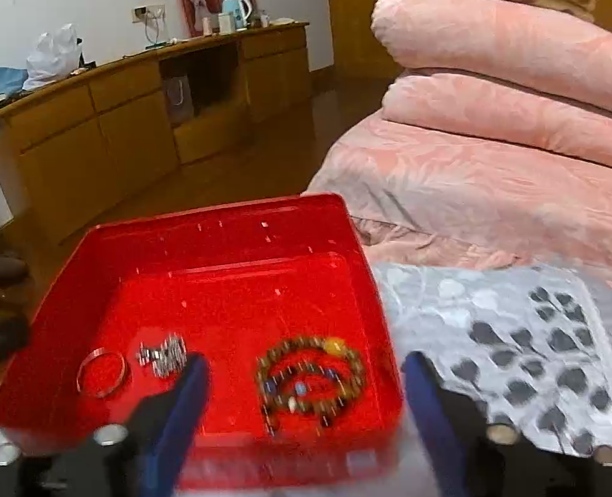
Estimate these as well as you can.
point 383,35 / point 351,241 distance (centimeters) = 64.8
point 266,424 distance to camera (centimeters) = 22.6
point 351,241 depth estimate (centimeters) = 30.6
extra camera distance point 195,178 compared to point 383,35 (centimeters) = 98.4
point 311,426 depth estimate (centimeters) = 22.1
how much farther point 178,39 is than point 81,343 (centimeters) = 177.8
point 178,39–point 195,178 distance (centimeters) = 108.2
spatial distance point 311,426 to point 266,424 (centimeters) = 2.9
